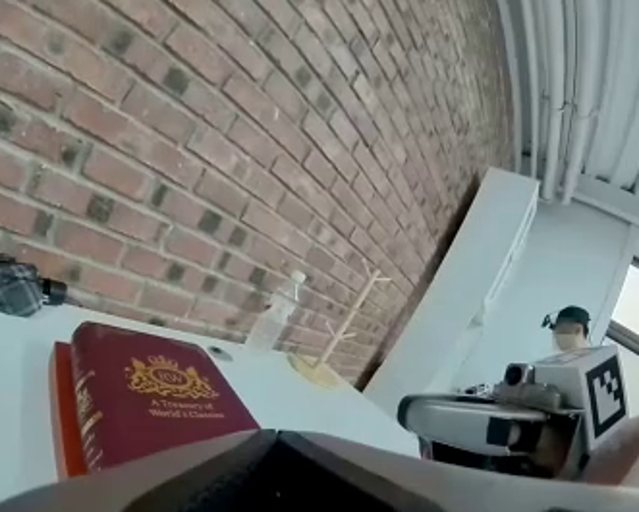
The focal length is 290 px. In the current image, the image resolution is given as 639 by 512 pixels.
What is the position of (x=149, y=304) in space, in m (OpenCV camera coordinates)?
(-0.322, 0.087, 0.489)

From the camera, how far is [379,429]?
0.65 m

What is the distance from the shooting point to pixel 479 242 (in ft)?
4.35

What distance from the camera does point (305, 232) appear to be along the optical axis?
73.4cm

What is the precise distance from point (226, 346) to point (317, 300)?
347 millimetres

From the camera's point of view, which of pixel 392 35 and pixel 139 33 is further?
pixel 392 35

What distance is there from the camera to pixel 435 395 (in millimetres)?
195

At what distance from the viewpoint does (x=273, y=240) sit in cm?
66.5

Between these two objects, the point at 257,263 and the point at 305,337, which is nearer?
the point at 257,263

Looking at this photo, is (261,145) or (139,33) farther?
(261,145)

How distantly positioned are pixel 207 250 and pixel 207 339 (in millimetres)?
199

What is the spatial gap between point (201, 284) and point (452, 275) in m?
1.16

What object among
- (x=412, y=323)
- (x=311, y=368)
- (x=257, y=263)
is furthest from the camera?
(x=412, y=323)

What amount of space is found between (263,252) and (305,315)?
0.30 m

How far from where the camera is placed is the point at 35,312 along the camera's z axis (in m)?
0.28

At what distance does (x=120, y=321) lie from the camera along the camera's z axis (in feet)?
1.43

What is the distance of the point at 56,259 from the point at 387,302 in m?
1.17

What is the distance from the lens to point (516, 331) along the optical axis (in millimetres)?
1743

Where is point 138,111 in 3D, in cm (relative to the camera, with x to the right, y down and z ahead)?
(-26.4, -22.8, 37.2)

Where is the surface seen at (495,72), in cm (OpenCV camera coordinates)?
(91.2, -94.7, 131.4)

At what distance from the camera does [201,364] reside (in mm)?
307

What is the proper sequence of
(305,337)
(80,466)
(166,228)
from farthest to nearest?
(305,337), (166,228), (80,466)

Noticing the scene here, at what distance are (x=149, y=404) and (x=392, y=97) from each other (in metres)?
0.90
